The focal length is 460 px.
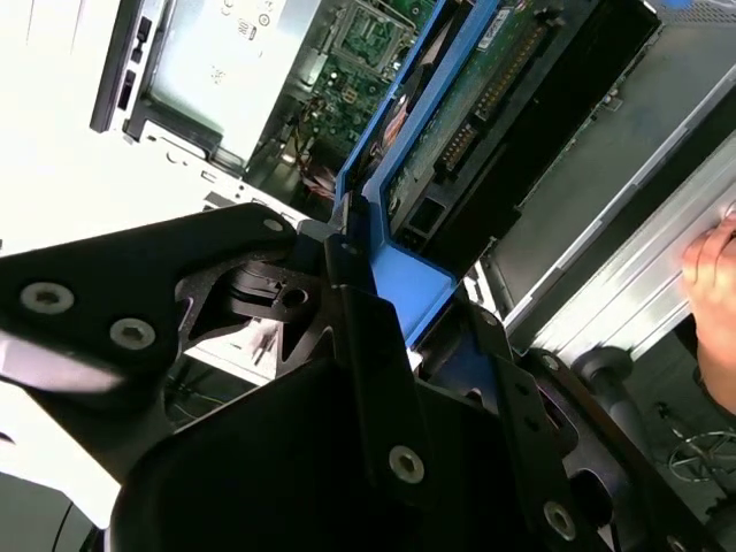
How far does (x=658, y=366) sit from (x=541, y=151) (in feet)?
5.817

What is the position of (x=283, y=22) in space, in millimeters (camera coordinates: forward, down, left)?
(275, -153, 51)

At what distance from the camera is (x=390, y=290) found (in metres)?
0.134

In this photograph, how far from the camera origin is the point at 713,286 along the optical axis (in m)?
0.489

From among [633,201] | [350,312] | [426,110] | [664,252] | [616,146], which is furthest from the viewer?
[664,252]

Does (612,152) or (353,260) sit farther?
(612,152)

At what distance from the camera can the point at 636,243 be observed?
0.508 metres

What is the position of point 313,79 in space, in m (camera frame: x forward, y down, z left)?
(0.417, -0.178, 0.049)

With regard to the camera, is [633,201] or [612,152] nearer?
[633,201]

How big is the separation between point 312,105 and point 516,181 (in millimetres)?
345

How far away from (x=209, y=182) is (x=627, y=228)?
0.292 meters

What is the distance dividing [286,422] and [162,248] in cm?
4.0

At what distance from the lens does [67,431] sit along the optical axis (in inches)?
2.43

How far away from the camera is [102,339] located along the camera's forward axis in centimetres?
6.4

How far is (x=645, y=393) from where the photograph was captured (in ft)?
5.331

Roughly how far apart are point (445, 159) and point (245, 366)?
1.826ft

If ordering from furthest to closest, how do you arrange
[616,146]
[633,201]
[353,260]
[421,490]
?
[616,146] > [633,201] > [353,260] > [421,490]

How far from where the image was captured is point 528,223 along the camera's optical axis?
0.442 metres

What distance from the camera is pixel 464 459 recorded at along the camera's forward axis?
7.8 centimetres

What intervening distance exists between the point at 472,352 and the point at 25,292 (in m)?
0.092

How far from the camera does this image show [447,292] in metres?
0.134

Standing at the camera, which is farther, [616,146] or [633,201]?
[616,146]

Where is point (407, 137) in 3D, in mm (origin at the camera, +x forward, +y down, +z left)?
(161, -48, -15)
